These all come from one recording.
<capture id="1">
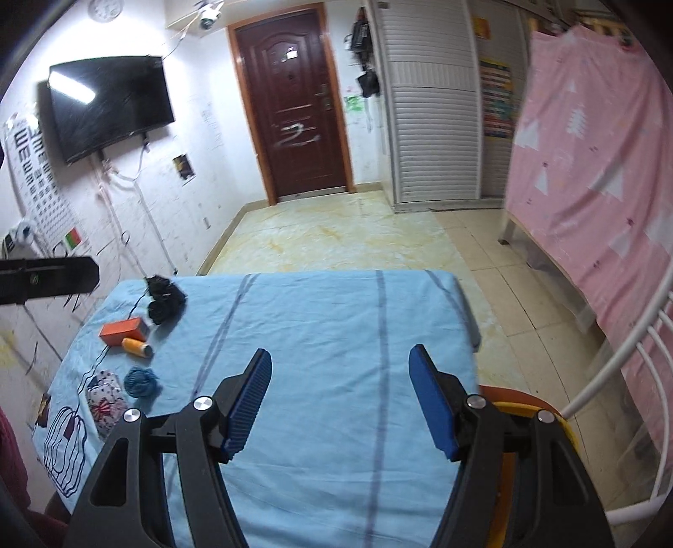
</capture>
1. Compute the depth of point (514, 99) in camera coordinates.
about 1.32 m
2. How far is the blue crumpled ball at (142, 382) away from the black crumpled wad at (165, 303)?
about 0.11 m
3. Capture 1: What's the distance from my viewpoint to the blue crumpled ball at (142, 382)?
about 0.19 m
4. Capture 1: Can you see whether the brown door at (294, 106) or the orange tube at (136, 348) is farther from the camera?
the brown door
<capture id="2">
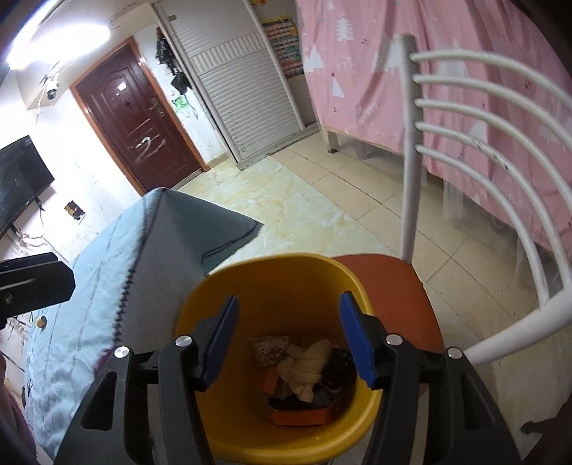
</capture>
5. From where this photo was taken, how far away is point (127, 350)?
about 0.06 m
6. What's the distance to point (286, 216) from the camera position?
about 1.35 m
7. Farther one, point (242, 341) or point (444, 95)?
point (444, 95)
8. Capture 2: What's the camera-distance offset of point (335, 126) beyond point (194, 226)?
about 1.03 m
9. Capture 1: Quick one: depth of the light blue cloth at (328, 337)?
about 0.23 m
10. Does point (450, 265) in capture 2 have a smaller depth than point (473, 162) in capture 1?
yes
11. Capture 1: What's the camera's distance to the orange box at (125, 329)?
about 0.24 m
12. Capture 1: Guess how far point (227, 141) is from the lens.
about 2.09 m
